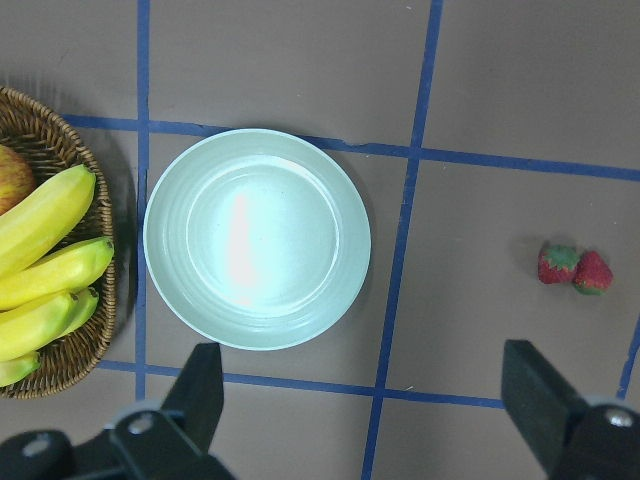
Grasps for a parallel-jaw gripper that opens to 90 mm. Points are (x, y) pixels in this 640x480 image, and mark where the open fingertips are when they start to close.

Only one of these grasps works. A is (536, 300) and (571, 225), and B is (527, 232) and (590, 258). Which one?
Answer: A

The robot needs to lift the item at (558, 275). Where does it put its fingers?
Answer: [[548, 222], [551, 300]]

